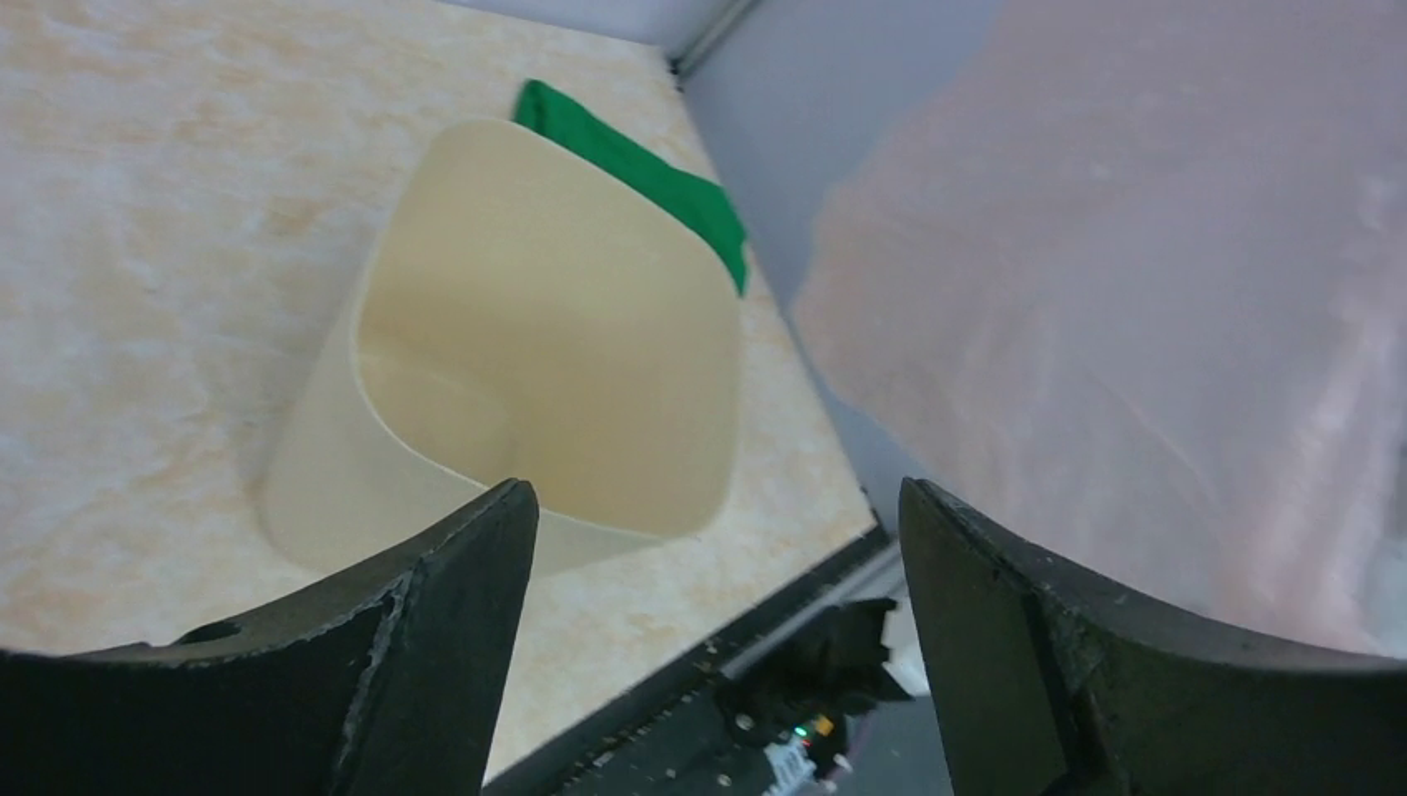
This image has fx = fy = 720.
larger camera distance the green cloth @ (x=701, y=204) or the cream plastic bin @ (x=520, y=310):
The green cloth.
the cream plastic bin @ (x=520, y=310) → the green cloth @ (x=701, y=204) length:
16 inches.
